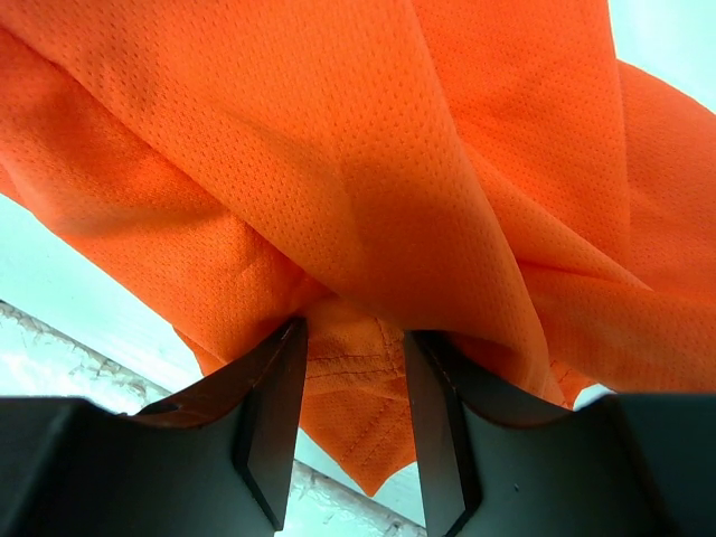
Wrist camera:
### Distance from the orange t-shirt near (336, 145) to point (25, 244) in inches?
5.5

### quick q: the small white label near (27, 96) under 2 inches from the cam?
not in the image

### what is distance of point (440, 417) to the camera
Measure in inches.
3.1

